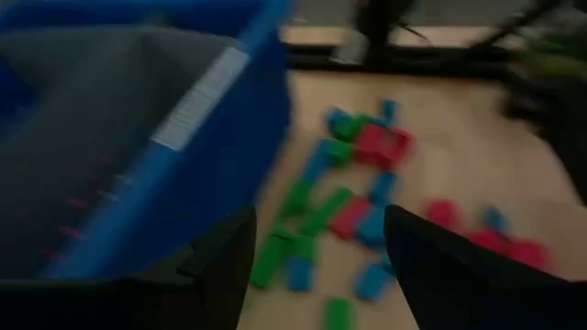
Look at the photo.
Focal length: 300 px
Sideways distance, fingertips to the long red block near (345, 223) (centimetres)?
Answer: right by 5.4 cm
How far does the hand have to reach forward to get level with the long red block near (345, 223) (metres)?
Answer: 0.244 m
